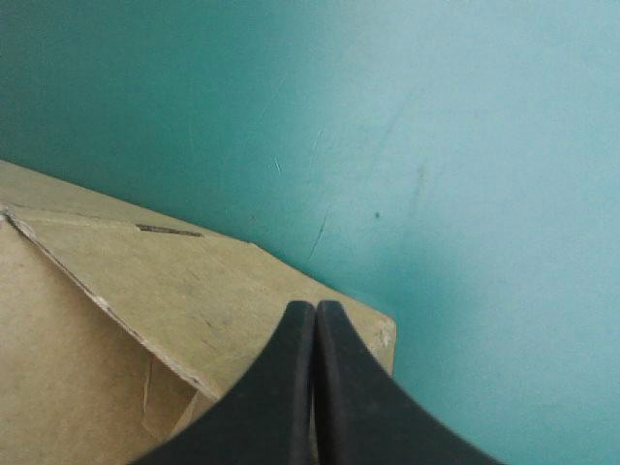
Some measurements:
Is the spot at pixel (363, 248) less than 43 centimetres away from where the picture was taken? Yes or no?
Yes.
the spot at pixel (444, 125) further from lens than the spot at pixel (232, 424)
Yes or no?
Yes.
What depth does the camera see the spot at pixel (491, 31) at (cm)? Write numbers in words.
Thirty centimetres.
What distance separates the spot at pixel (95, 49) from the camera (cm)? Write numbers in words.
Thirty-six centimetres.
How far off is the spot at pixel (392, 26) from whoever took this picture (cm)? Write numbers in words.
Thirty-two centimetres.
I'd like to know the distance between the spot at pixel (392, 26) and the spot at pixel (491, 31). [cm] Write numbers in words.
Six centimetres.
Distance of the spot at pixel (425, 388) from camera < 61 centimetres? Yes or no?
Yes.
